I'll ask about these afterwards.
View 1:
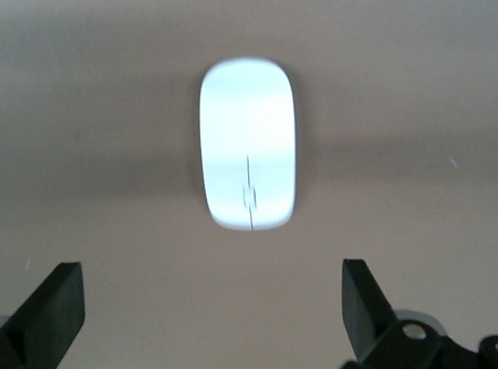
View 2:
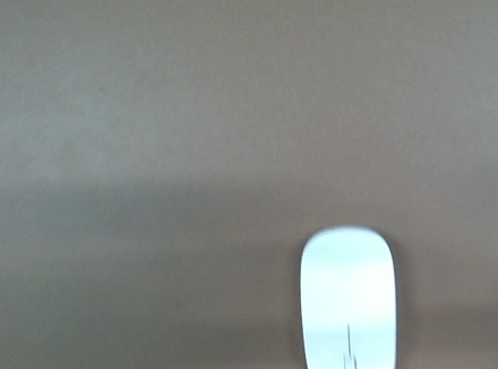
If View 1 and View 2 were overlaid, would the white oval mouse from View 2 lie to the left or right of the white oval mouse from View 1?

right

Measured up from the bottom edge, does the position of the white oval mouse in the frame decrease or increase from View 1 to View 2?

decrease

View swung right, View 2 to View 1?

yes

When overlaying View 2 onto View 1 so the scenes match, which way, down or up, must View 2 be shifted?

up

